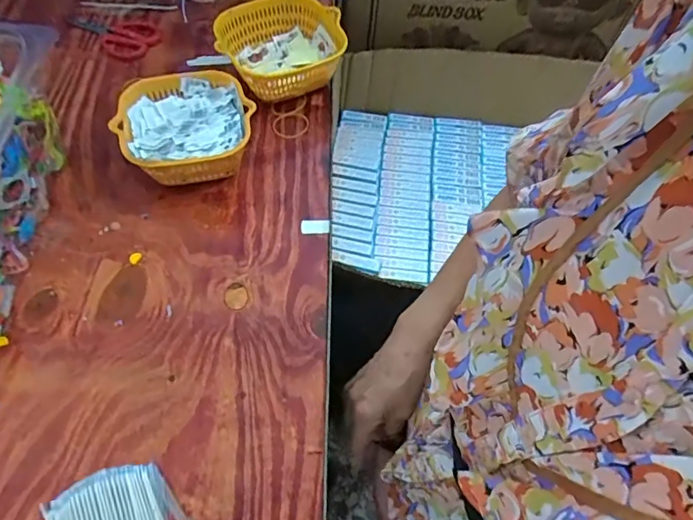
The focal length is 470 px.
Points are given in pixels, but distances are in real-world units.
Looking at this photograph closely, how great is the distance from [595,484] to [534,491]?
45 mm

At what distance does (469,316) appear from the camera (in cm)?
30.0

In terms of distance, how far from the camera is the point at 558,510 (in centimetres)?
21.9

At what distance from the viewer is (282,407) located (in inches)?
16.40

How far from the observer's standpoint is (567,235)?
9.43 inches

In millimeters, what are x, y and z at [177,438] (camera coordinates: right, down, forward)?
(-148, 157, 399)

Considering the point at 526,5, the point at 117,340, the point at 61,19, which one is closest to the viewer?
the point at 117,340

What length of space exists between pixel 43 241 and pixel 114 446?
23.9 cm

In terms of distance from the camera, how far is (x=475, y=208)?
2.809ft

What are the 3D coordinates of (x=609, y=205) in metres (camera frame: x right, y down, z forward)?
(0.124, -0.025, 0.226)

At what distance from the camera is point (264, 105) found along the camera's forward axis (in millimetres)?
608

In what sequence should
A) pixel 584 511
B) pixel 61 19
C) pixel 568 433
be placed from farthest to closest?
pixel 61 19 → pixel 568 433 → pixel 584 511

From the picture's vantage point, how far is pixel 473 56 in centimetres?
92.4

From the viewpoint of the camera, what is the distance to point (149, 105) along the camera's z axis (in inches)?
21.67

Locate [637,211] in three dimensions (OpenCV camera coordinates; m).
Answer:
(0.129, -0.021, 0.212)

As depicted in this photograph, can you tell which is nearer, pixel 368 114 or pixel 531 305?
pixel 531 305

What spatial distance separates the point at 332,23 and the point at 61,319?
48.0cm

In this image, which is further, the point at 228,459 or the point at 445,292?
the point at 445,292

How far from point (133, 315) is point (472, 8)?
2.466 feet

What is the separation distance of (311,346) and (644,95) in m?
0.329

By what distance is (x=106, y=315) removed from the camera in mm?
454

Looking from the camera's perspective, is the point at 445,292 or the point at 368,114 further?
the point at 368,114

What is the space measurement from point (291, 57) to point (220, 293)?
13.87 inches
